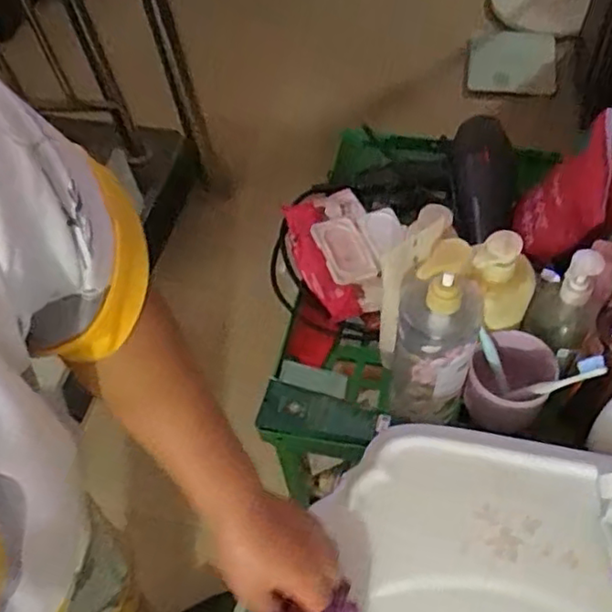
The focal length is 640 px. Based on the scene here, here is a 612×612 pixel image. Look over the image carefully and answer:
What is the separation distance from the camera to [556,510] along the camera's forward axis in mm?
545

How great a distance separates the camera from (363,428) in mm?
669

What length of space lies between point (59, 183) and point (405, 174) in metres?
0.615

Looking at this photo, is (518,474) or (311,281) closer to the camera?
(518,474)

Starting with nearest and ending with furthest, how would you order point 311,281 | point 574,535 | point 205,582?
1. point 574,535
2. point 311,281
3. point 205,582

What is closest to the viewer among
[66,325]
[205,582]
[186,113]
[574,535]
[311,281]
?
[66,325]

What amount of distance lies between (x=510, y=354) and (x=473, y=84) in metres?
1.711

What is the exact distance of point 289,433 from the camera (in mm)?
692

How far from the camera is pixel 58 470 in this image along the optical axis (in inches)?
14.67

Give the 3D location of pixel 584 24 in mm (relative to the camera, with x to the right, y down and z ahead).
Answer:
(914, -922, 2113)

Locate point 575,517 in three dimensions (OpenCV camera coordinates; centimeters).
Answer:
(23.6, 18.4, 53.7)

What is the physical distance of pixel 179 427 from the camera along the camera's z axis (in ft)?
1.527

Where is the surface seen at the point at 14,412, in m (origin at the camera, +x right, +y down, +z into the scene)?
(-0.144, 0.053, 0.319)

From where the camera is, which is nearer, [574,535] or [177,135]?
[574,535]

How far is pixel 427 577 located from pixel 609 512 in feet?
0.544

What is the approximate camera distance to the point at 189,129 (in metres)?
1.728

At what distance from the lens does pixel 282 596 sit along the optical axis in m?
0.486

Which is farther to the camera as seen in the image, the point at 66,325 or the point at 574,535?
the point at 574,535

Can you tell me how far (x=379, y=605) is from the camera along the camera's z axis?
0.526 meters

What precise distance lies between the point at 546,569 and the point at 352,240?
461 mm

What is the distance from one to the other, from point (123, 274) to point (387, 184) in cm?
54.7

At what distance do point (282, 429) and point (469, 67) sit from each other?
1830 mm

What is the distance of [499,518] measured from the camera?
0.553 meters
